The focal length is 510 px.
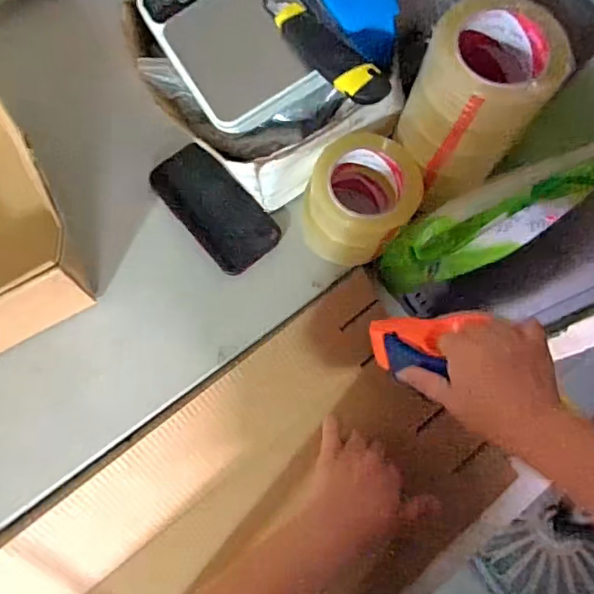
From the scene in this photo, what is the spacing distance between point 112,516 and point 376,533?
0.270 meters

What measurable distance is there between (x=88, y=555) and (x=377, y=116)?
0.551 metres

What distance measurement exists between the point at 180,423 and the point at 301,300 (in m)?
0.185

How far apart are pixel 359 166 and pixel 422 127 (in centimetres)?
8.7

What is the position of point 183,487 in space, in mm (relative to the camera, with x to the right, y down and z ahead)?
(-125, 208, 546)

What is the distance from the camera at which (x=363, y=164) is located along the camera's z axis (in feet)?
1.849

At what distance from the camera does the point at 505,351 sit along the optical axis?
429mm

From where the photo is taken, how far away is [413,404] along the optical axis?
0.598 metres

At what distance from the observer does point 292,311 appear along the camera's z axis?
0.558 meters

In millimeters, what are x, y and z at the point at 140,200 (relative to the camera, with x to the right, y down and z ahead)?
(-186, -113, 587)

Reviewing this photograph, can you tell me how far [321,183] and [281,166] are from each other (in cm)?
4.5

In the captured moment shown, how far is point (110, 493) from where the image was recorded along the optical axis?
51.6cm

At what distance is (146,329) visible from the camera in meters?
0.526

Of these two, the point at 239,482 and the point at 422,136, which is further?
the point at 239,482

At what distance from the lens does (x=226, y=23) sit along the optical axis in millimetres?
536

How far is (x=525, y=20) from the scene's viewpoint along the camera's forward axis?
44.6 centimetres

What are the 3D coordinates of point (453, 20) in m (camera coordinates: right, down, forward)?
(0.130, -0.230, 0.430)

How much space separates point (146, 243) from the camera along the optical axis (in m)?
0.551

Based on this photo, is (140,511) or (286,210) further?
(286,210)

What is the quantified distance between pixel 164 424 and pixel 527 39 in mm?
500

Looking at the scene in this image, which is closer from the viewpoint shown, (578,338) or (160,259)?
(160,259)
